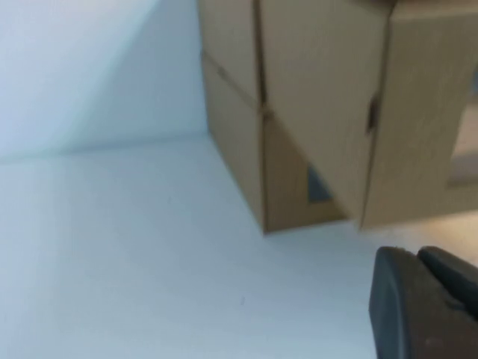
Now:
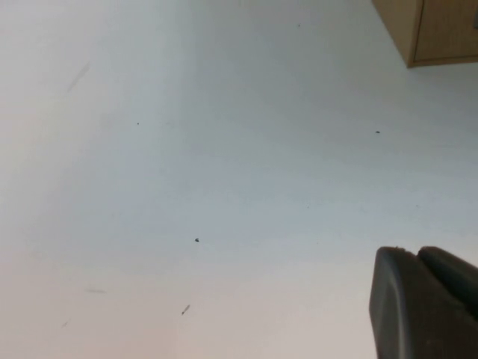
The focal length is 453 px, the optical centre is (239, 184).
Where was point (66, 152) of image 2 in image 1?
out of view
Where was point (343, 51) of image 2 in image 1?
[209, 223]
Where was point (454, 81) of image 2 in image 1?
[301, 247]
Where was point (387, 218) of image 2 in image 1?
out of view
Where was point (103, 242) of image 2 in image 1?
out of view
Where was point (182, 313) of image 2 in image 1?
out of view
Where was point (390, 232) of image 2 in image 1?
out of view
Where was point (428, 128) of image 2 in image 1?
[283, 294]
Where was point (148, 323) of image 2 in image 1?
out of view
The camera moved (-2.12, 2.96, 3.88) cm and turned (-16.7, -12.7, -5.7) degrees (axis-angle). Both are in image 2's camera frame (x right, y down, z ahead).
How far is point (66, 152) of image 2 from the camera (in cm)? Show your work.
In image 1: out of view, so can't triangulate
Estimated depth ≈ 38.0 cm
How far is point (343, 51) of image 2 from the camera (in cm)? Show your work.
In image 1: (209, 223)
Lens distortion: small
Corrected for the turn = (209, 223) rotated by (16.7, 12.7, 5.7) degrees = (314, 91)
Parallax in y = 91 − 51 = 40 px
Pixels from centre = 91 − 184 = -93 px
Depth = (focal length × move down − pixels from centre × move ahead) / parallax = (453 × 2.96 − (-93) × 3.88) / 40 = (1340.88 − (-360.84)) / 40 = 1701.72 / 40 = 42.5 cm
